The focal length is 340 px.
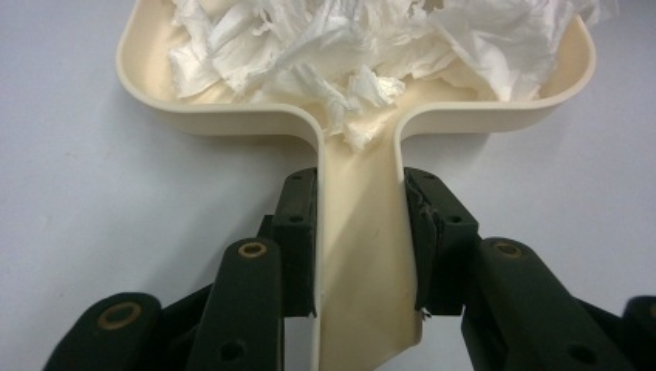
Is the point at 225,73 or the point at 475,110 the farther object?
the point at 225,73

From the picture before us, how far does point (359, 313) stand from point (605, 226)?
0.128 m

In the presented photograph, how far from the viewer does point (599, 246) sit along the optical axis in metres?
0.141

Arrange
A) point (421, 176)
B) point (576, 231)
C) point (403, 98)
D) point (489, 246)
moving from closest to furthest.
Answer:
point (489, 246)
point (421, 176)
point (403, 98)
point (576, 231)

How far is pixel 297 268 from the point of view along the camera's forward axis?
0.242 ft

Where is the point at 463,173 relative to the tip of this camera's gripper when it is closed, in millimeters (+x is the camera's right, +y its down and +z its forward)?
(50, -13, 34)

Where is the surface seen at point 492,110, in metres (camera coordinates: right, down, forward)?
(0.048, -0.022, 0.097)

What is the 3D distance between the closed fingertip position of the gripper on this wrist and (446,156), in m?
0.059

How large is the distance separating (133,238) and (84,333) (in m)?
0.086

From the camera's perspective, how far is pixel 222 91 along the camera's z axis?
12.2 centimetres

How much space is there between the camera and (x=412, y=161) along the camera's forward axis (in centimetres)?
14.7

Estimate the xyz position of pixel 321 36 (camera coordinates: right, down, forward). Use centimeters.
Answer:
(-0.2, -4.6, 10.3)

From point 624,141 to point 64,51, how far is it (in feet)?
0.869

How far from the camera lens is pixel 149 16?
0.429ft

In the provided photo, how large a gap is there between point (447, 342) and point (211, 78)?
5.19 inches

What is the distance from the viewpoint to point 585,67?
3.95 inches

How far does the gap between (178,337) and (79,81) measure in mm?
141

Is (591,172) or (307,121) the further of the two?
(591,172)

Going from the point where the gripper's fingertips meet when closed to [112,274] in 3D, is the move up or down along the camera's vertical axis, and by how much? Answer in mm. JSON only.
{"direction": "down", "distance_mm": 26}

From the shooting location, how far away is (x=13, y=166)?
5.24 inches

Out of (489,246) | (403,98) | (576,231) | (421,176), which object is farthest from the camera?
(576,231)

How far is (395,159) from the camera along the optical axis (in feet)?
0.306

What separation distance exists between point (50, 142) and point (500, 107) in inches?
6.68

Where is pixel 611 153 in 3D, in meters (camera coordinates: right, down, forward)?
(0.132, -0.015, 0.155)

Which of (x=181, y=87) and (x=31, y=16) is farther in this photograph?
(x=31, y=16)

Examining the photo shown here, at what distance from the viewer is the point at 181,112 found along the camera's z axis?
0.094 metres

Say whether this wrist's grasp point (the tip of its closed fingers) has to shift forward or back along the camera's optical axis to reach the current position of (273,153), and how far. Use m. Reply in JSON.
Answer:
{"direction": "forward", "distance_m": 0.031}
